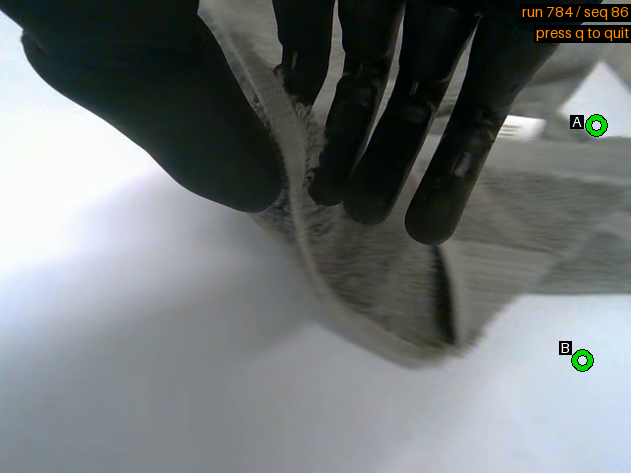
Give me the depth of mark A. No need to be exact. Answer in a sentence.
The camera is 44 centimeters from mark A.
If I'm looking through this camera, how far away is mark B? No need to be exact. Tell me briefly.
Somewhere near 30 centimeters.
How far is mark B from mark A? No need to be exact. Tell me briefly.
29 centimeters or so.
